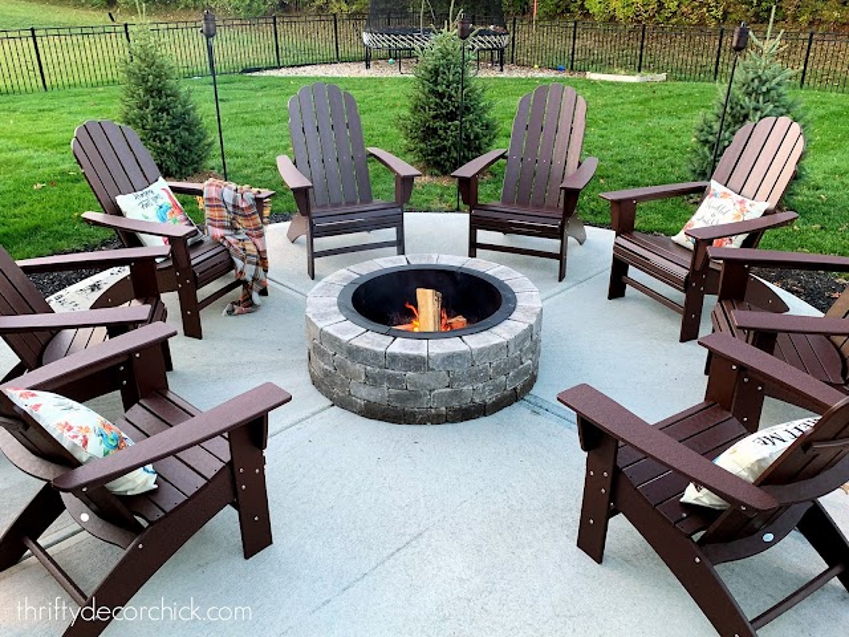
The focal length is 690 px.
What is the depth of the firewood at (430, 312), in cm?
333.8
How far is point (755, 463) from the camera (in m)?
1.788
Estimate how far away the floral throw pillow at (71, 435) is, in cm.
176.5
